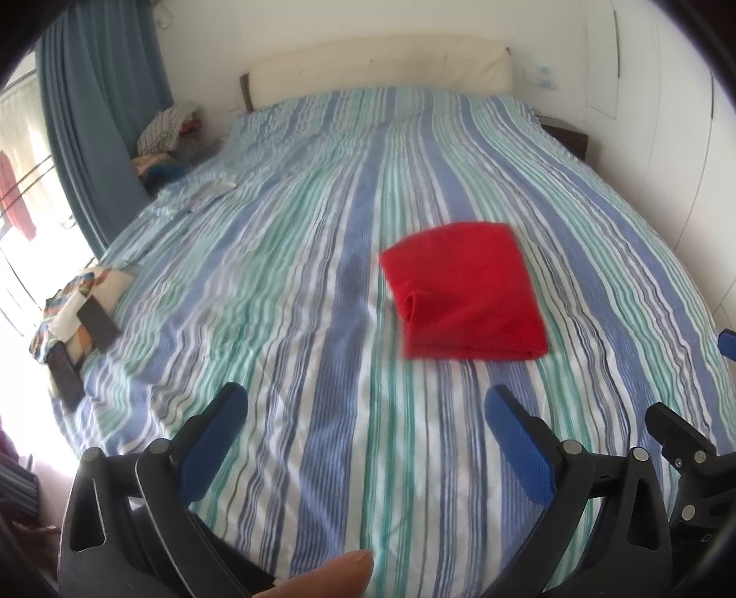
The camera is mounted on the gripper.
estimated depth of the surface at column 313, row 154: 0.947 metres.
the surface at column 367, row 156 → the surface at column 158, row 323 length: 0.789 metres.
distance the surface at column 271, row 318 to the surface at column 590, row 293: 0.503 metres.
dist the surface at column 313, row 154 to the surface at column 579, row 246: 0.918 metres.
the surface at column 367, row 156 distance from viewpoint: 0.857 metres.
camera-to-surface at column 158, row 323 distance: 0.435 metres.
